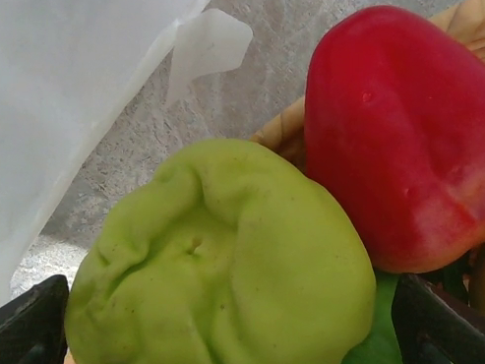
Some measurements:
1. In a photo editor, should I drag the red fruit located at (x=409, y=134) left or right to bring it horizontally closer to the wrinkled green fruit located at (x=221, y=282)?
Left.
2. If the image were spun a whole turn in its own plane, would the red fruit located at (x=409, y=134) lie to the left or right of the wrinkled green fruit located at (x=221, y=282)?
Right.
